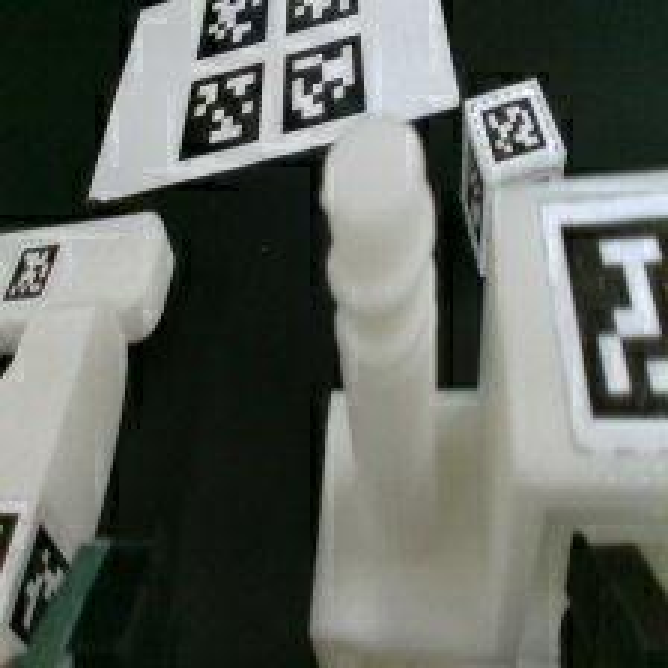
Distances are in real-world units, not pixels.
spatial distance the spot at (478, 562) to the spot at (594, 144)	171 millimeters
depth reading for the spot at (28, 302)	210 millimeters
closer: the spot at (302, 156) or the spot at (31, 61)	the spot at (302, 156)
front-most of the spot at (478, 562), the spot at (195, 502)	the spot at (478, 562)
